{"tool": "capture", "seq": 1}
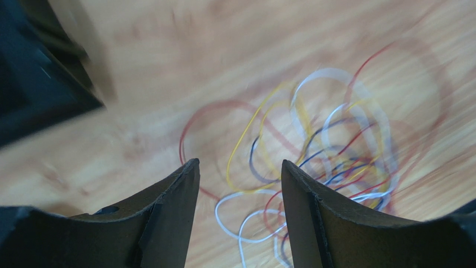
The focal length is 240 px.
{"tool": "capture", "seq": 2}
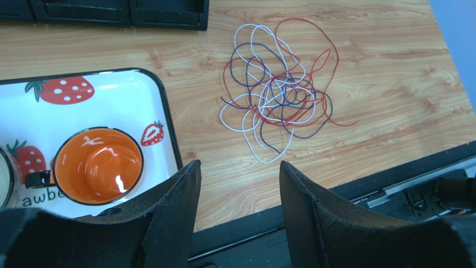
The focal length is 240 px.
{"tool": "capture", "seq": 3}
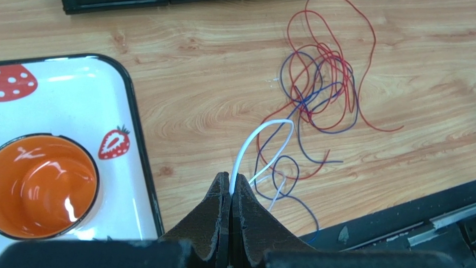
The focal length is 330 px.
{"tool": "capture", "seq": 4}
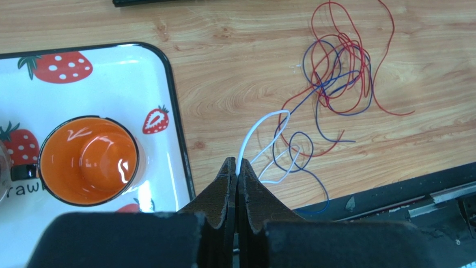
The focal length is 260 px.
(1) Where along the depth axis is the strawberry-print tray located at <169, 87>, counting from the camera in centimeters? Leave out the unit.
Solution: 35.3
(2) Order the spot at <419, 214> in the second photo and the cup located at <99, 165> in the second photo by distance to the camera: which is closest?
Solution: cup located at <99, 165> in the second photo
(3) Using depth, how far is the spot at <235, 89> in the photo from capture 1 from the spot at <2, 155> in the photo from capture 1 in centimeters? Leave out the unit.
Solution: 24.2
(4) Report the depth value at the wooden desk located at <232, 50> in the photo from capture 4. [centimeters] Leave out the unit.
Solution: 39.1
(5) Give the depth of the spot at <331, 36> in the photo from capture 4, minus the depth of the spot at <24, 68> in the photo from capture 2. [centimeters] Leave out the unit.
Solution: 9.0
